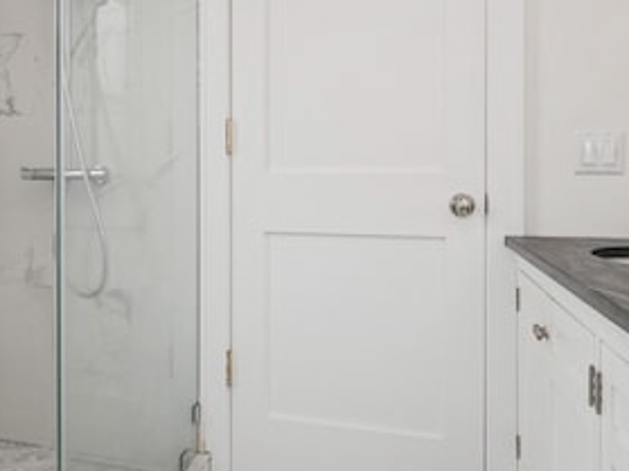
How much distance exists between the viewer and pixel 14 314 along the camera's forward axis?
2131mm

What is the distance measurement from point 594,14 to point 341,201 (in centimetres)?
86

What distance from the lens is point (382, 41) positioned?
1.77m

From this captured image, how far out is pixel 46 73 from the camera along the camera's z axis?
2.02 meters

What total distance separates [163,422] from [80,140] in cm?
91

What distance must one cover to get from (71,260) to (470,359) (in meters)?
1.17

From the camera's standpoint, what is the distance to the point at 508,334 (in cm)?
179

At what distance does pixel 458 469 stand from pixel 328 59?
4.12ft

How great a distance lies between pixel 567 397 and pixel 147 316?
0.99 metres

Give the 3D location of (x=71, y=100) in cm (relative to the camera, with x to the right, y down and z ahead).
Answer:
(-50, -28, 114)

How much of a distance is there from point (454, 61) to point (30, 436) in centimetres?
197

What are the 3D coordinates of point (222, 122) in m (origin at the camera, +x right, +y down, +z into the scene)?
(-0.31, -0.37, 1.87)

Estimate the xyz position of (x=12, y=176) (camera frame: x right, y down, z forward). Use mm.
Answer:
(-1137, -220, 2081)

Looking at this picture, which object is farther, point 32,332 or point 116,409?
point 32,332

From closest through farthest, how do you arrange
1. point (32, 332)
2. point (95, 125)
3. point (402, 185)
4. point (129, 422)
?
point (95, 125) → point (129, 422) → point (402, 185) → point (32, 332)

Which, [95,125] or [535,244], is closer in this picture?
[95,125]

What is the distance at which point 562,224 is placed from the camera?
178cm

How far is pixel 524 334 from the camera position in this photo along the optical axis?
1.65 m

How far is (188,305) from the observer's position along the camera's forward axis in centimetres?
190

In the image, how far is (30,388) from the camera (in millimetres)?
2156

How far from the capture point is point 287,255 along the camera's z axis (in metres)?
1.90

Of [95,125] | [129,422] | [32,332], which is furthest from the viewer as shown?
[32,332]

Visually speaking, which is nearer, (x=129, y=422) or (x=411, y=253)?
(x=129, y=422)
